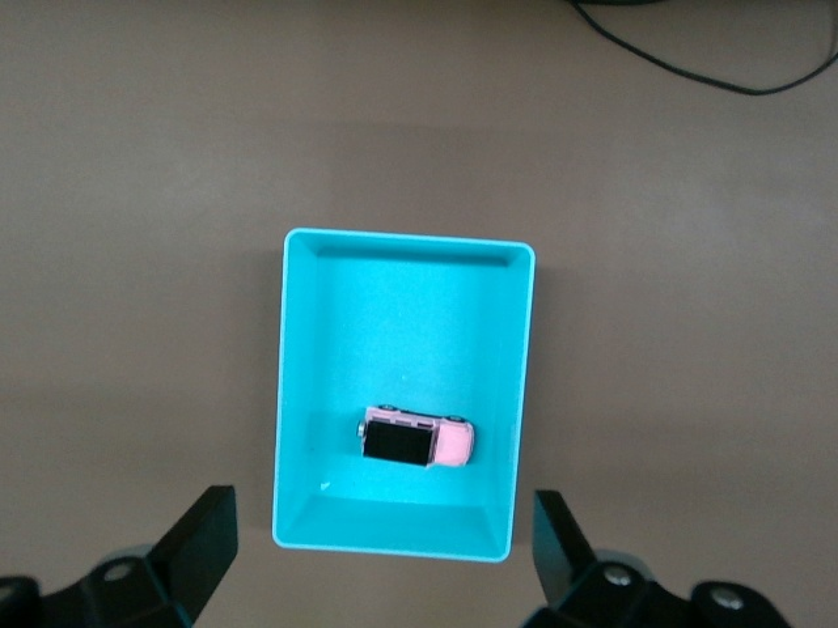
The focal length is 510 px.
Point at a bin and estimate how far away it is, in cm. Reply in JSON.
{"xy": [407, 240], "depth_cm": 48.9}
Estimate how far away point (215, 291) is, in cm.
57.9
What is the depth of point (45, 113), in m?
0.569
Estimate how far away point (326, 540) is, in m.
0.500
